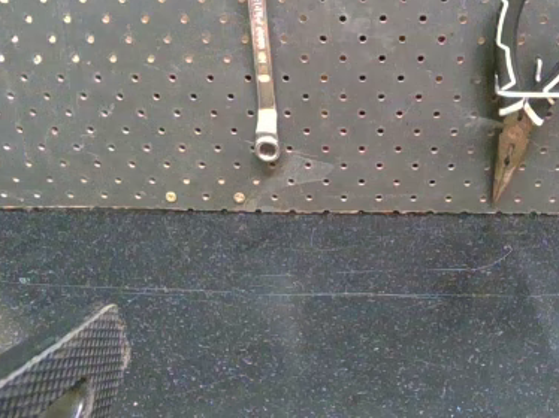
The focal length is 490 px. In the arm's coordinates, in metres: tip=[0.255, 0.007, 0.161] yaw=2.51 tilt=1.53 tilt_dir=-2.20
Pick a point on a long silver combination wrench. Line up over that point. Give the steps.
Long silver combination wrench: at (260, 30)
Where the gripper would land: below the image
Gap right in the image: about -0.070 m
Gap up in the image: about 0.234 m
Image right, in the arm's axes = (cos(yaw), sin(yaw)) = (cos(2.51), sin(2.51)) = (-0.807, 0.590)
Image up, in the arm's axes = (-sin(yaw), cos(yaw)) = (-0.590, -0.807)
Move = gap right * image right + gap up * image up = -0.070 * (-0.807, 0.590) + 0.234 * (-0.590, -0.807) = (-0.082, -0.230) m
Goal = tip + move = (0.255, 0.007) + (-0.082, -0.230) = (0.173, -0.223) m
Distance to move = sqrt((-0.082)^2 + (-0.230)^2) = 0.244 m
Already lined up (within 0.02 m)? 0.244 >= 0.02, so no
